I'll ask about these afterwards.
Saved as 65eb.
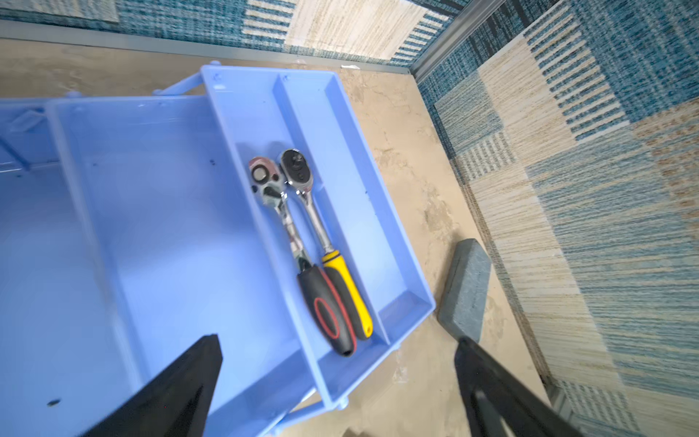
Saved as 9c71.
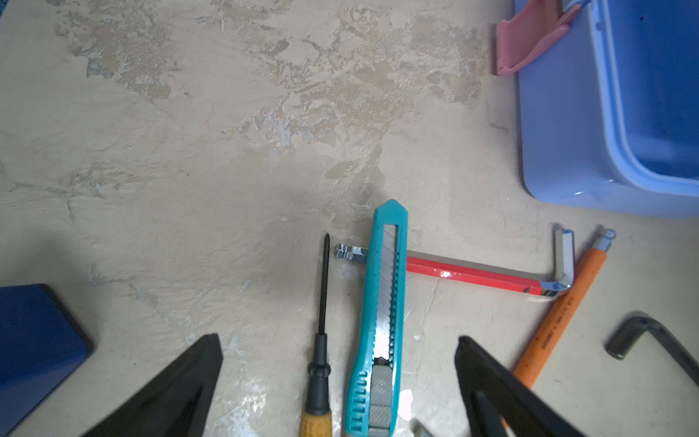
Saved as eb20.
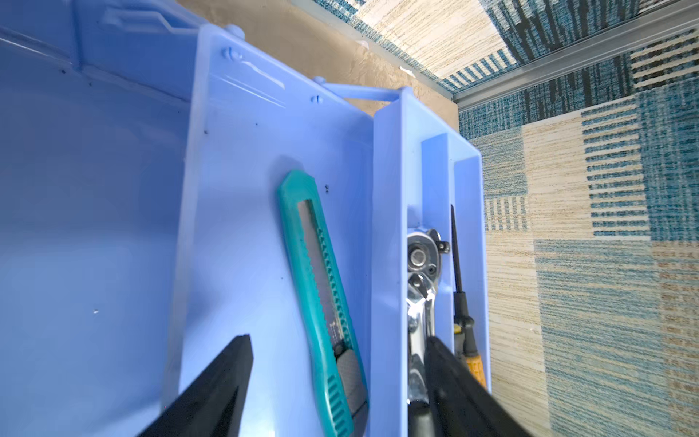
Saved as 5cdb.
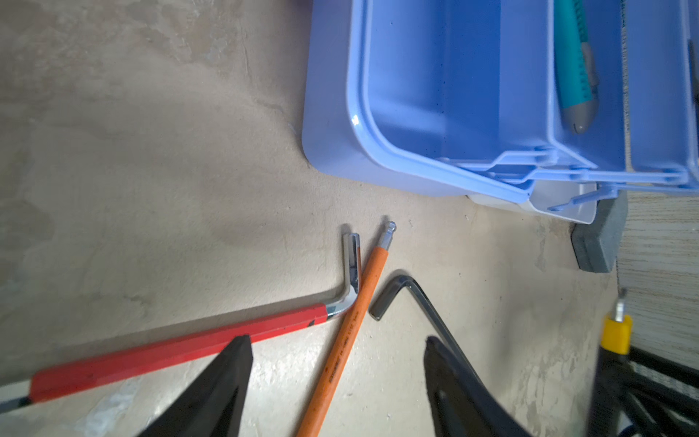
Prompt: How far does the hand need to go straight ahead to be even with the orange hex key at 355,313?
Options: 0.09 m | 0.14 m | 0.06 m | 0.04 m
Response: 0.06 m

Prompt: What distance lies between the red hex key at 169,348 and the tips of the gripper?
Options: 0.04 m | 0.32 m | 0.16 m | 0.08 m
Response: 0.08 m

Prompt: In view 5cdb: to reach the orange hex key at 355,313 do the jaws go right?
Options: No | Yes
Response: Yes

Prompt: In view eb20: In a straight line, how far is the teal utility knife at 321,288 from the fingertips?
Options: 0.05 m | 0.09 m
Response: 0.05 m

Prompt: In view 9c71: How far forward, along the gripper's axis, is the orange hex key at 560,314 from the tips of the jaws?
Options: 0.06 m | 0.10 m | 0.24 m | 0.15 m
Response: 0.06 m

